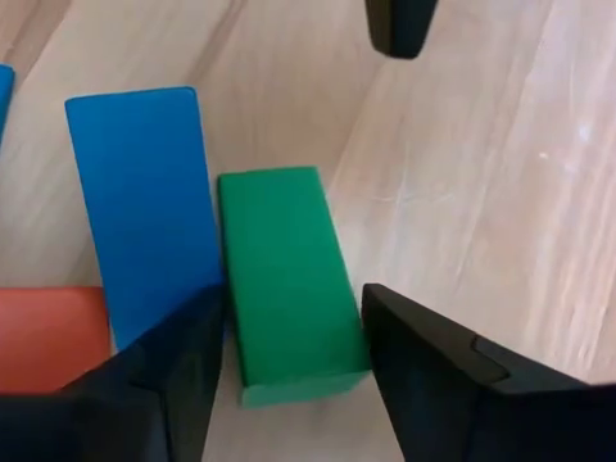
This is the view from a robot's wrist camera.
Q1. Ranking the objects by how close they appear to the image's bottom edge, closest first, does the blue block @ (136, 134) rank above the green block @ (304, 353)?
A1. No.

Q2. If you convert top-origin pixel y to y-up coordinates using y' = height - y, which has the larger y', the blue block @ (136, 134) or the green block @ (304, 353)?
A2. The blue block.

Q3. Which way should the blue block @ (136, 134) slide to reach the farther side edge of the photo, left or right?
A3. Right.

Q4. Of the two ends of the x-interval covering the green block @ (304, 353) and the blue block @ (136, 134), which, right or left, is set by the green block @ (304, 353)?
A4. Right.

